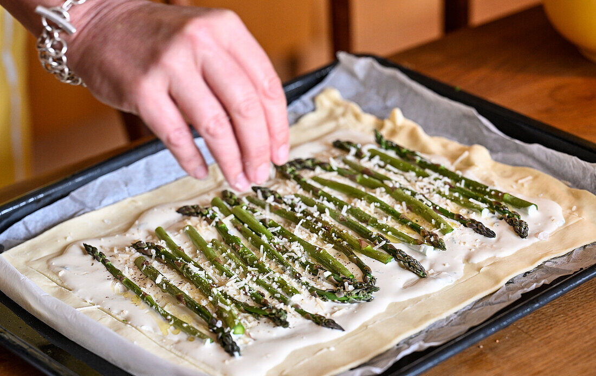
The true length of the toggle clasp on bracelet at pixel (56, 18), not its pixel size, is 0.028 m.
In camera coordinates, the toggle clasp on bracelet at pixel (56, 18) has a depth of 0.583 m.
